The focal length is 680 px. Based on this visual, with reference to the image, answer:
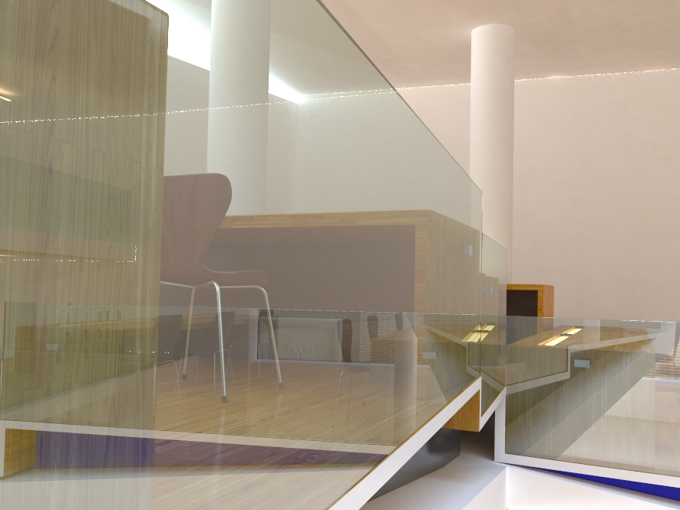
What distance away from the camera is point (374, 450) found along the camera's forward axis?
131 centimetres

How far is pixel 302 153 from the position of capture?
3.10 feet

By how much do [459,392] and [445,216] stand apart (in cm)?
65

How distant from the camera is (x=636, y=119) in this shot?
7816 mm

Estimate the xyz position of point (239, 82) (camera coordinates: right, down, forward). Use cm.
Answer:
(-11, -19, 76)

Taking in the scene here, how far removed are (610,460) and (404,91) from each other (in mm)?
6266

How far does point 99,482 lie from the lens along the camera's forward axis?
53 centimetres

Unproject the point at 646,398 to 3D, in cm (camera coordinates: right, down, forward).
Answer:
(157, 73, 351)

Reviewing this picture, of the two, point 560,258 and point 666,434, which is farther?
point 560,258

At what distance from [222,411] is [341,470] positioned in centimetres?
45

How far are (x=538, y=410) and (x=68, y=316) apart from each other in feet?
11.8

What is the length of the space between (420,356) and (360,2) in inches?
213

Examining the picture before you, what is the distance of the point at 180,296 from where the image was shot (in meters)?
0.65

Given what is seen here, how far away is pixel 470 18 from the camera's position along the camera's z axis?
6.64 m

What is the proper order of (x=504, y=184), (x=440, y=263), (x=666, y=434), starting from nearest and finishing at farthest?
(x=440, y=263)
(x=666, y=434)
(x=504, y=184)

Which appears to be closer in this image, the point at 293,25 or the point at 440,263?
the point at 293,25

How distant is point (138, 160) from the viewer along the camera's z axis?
0.58 metres

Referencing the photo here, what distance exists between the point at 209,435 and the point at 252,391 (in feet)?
0.35

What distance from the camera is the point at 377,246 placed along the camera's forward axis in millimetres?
1315

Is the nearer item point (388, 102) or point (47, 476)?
point (47, 476)

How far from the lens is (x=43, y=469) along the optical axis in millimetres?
476

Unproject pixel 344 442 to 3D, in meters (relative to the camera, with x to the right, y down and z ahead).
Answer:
(0.01, 0.31, 1.13)

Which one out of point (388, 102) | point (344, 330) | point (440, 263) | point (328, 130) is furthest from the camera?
point (440, 263)
